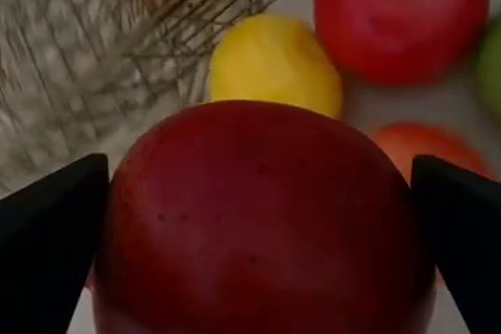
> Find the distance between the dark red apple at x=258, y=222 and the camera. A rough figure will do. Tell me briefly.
That's 3 inches.
